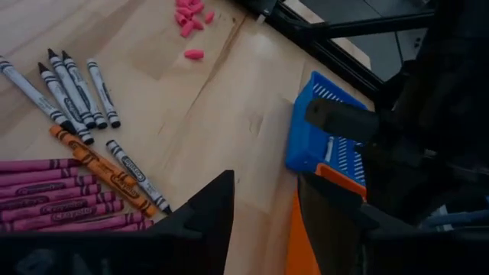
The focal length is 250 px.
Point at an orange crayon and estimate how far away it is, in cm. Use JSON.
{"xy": [69, 140], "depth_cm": 20.7}
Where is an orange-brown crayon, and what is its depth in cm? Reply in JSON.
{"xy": [82, 155], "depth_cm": 20.3}
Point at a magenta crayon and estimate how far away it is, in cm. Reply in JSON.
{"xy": [31, 176], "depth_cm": 18.4}
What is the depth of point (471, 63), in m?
0.15
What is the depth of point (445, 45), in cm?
16.1
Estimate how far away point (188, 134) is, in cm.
27.7
